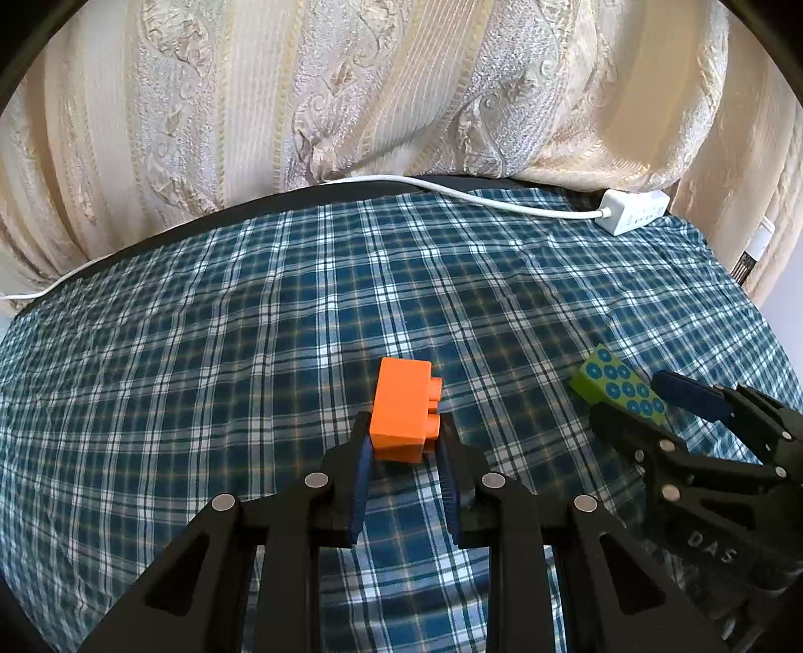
length of the orange toy brick near (x=405, y=425) (centimetres): 3.8
the plaid cloth near (x=210, y=363) camera distance (centimetres): 16.0
lens-to-orange toy brick near (x=405, y=425) distance (centimetres): 10.2
